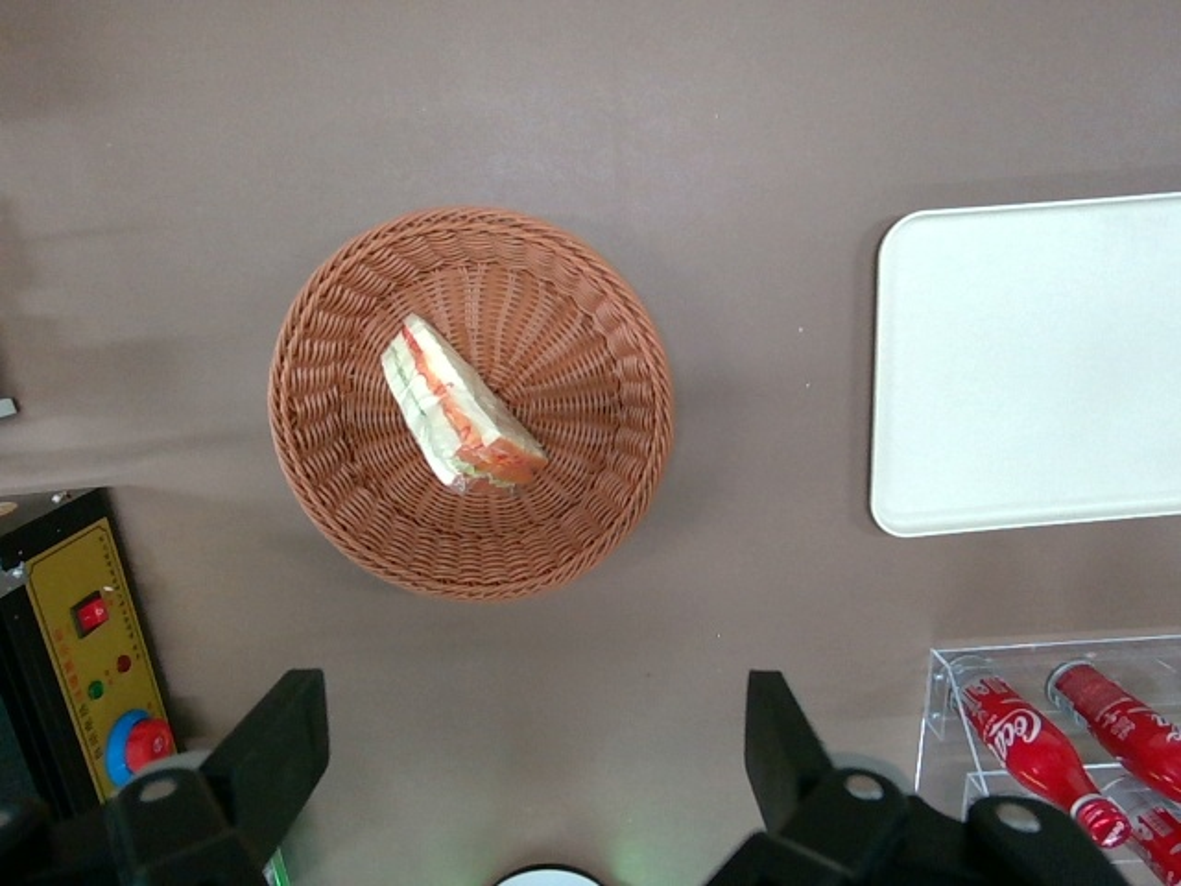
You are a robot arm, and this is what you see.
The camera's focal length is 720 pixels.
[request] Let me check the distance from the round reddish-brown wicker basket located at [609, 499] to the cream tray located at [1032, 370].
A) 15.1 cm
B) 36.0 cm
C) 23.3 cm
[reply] B
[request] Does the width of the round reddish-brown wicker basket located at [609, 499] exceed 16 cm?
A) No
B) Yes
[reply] B
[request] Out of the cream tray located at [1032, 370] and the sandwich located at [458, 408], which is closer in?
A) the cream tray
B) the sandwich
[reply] B
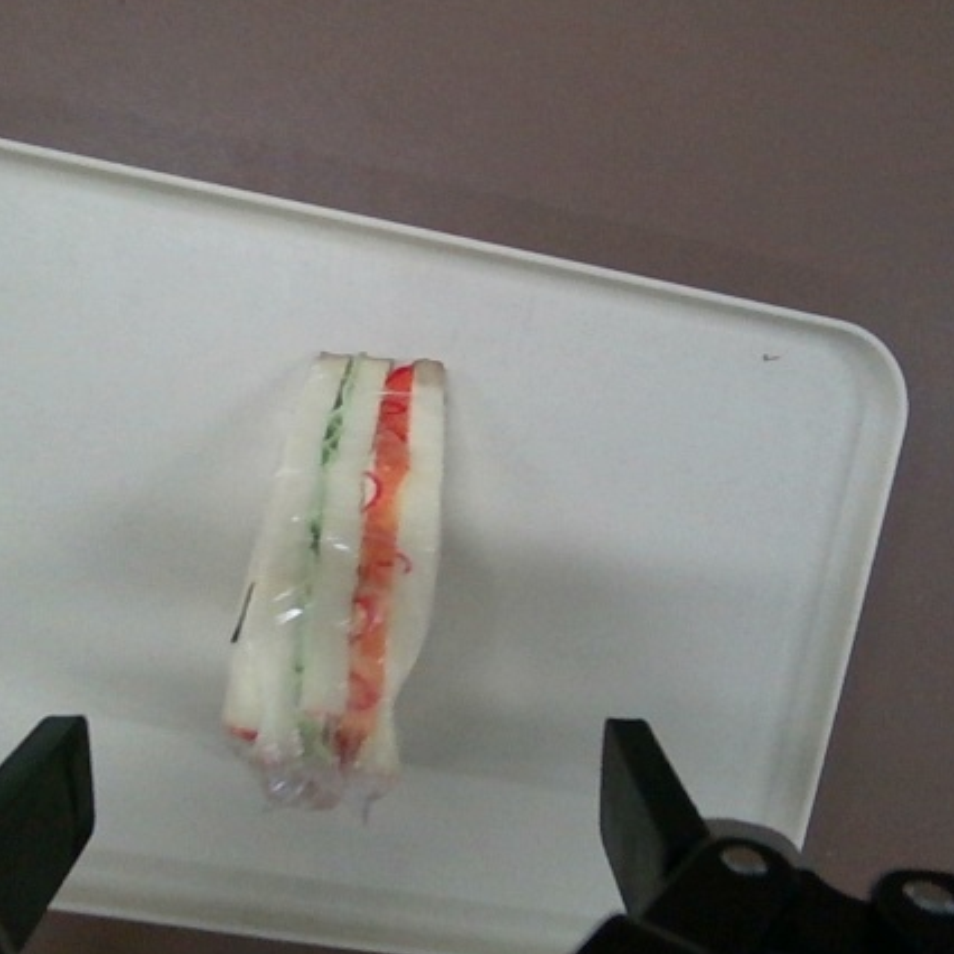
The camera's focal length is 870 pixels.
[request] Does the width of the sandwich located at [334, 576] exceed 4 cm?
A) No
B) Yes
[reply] B
